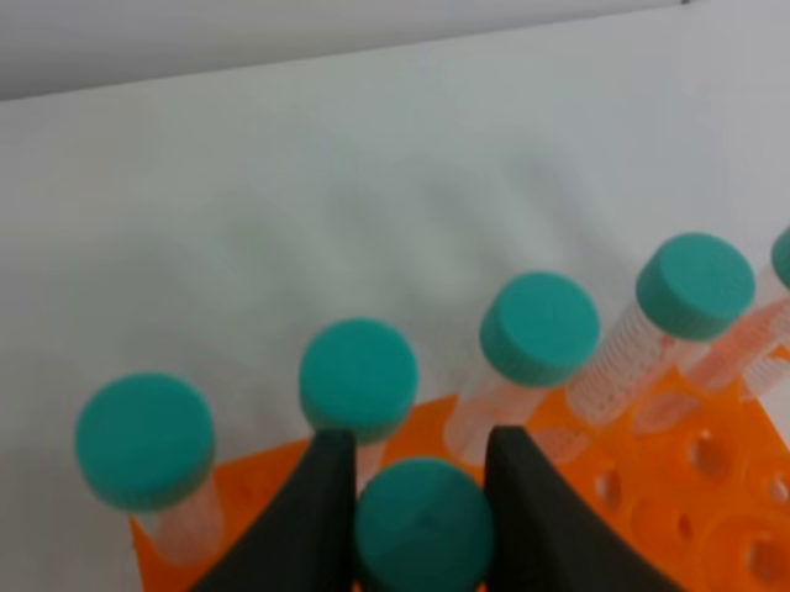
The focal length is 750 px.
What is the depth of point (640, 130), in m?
0.284
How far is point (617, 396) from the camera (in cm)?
15.6
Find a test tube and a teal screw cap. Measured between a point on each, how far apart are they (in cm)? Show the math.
Test tube: at (538, 336), depth ~ 11.5 cm
Teal screw cap: at (143, 438), depth ~ 9.7 cm
Difference across the image ~ 5.6 cm
Depth difference = 11.5 - 9.7 = 1.8 cm
Total distance = sqrt(difference across the image**2 + depth difference**2) = sqrt(5.6**2 + 1.8**2) = 5.9 cm
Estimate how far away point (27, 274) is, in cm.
20.3
